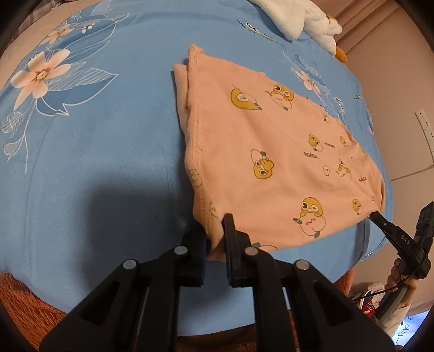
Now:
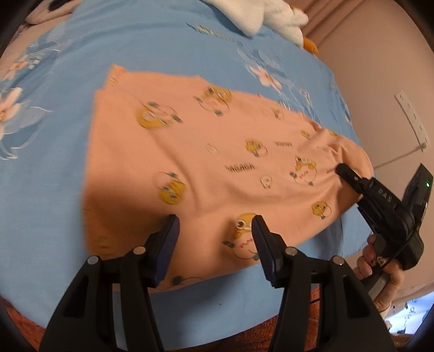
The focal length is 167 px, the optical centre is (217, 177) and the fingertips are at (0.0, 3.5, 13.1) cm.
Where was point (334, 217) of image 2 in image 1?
[364, 216]
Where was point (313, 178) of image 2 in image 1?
[350, 180]
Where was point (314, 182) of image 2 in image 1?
[351, 183]
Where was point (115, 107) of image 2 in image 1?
[206, 83]
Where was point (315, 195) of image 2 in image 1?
[354, 192]
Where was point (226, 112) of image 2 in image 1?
[290, 108]
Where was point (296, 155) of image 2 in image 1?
[338, 157]
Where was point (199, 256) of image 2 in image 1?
[277, 228]
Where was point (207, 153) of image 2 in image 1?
[287, 139]
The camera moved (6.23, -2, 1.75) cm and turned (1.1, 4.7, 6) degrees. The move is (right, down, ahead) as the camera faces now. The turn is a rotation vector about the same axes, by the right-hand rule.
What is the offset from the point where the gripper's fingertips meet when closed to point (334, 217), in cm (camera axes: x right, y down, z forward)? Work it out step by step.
Match in image 1: (364, 216)
Lens distortion: too large to triangulate
Depth by eye: about 17.5 cm
Right of the camera: about 15.4 cm
Down from the camera: about 5.3 cm
Offset = (right, down, depth) - fingertips = (15.4, 5.3, 17.5) - (0.0, 3.5, 13.1) = (15.4, 1.8, 4.4) cm
Would closing now pinch that exact spot? no
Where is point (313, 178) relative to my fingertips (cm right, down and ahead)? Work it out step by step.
Match in image 1: (350, 180)
Lens distortion: too large to triangulate
Depth by eye: about 17.7 cm
Right of the camera: about 11.6 cm
Down from the camera: about 0.1 cm
Offset = (right, down, depth) - fingertips = (11.6, 0.1, 17.7) - (0.0, 3.5, 13.1) = (11.6, -3.4, 4.6) cm
Would closing now pinch that exact spot? no
